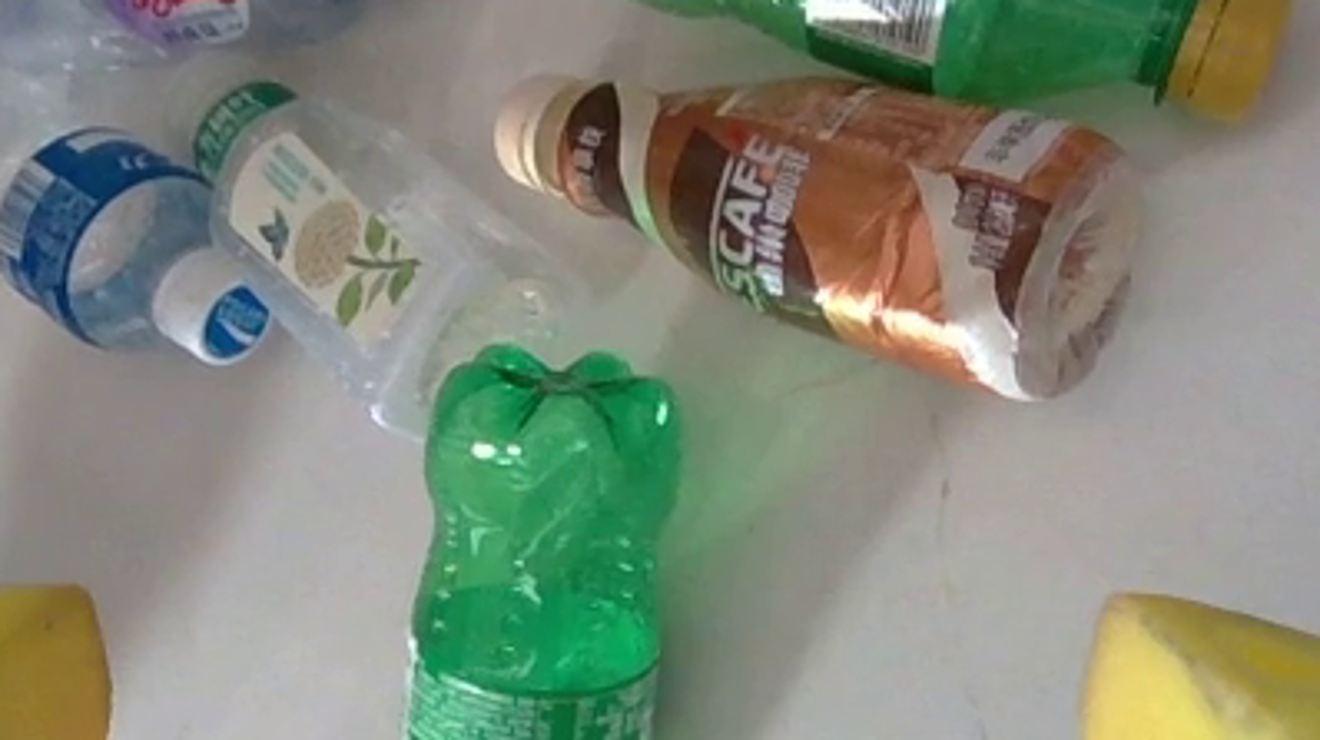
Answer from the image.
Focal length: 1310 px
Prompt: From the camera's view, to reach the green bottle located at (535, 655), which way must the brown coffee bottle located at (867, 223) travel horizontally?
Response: left

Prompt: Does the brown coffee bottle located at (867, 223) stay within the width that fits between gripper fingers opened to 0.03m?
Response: no

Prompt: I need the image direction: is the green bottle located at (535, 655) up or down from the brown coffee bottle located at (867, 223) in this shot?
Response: down

